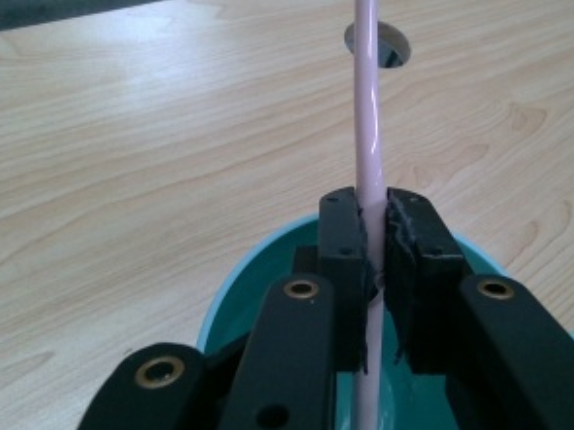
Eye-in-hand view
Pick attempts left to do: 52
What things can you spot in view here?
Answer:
A black gripper, a pale pink stick, a round teal container and a wood-grain tabletop with a round hole.
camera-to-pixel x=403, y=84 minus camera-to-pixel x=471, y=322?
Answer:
I'd say 21.8 cm.
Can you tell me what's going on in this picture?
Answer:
A black gripper holds a thin, pale pink stick upright over a round teal container on a wood-grain table.
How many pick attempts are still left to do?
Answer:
52 pick attempts
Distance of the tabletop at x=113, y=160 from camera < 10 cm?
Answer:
nope
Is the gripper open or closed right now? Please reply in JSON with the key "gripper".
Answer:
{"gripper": "closed"}
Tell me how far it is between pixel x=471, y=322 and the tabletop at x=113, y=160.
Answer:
20.5 cm or so.
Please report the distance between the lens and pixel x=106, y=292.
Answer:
Close to 19.4 cm.
